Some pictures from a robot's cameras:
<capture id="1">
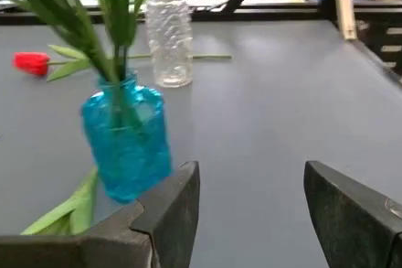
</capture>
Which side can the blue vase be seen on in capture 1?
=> left
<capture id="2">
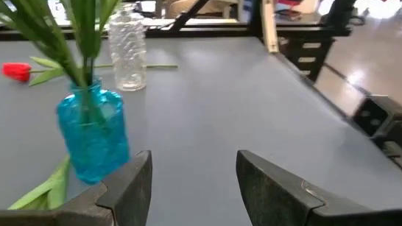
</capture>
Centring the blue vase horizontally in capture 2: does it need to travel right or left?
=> right
